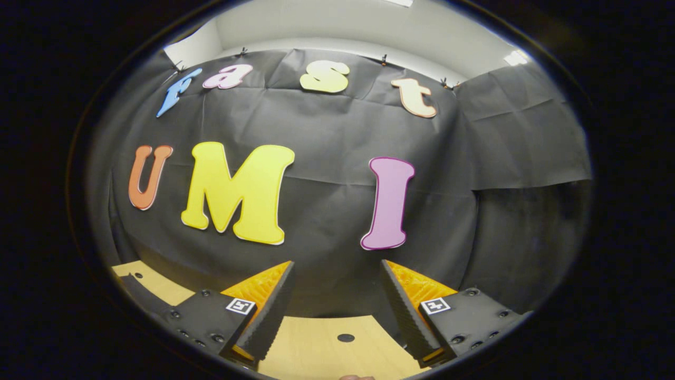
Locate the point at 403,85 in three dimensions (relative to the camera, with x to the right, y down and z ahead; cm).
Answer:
(27.4, -52.3, 52.6)

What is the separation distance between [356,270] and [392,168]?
0.35m

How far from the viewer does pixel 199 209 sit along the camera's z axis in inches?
13.67

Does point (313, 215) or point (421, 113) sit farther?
point (421, 113)

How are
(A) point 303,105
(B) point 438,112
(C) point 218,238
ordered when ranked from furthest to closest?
(B) point 438,112 → (A) point 303,105 → (C) point 218,238

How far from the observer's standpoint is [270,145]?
415mm

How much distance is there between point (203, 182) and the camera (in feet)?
1.17

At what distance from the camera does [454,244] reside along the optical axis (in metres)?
0.47

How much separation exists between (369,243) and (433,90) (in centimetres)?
80.2

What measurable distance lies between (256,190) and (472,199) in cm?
73.0

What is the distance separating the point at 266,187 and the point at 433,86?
87.6 cm

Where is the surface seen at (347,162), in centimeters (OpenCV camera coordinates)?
(2.5, -10.1, 45.5)

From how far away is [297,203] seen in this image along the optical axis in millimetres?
411

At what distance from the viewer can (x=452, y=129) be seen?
1.709ft

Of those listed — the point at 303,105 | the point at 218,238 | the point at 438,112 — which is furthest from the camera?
the point at 438,112

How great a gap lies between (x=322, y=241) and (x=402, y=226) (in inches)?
9.18

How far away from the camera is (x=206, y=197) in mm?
356

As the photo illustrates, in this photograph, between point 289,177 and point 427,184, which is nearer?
point 289,177

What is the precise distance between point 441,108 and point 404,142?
1.078 feet

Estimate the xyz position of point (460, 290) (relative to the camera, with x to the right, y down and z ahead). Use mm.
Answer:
(503, 449, 445)

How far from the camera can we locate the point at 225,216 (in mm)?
367

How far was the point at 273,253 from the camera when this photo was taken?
38.5 cm
